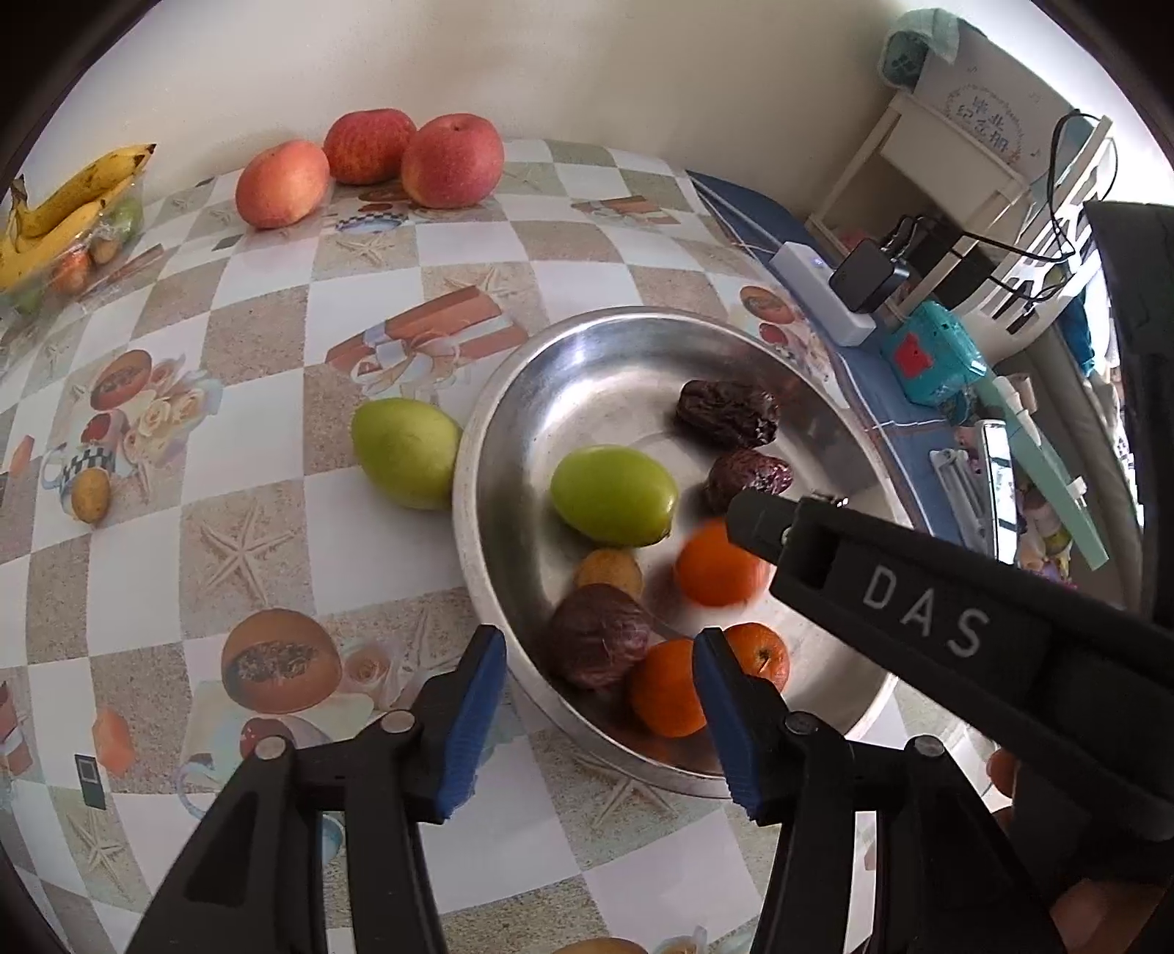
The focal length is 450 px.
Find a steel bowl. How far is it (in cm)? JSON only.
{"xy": [601, 376], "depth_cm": 21.7}
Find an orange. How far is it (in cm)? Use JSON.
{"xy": [715, 571], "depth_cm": 16.9}
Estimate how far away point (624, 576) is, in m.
0.17
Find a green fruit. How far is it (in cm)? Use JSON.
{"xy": [609, 492], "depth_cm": 16.7}
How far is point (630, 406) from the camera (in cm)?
22.5
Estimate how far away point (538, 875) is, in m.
0.13
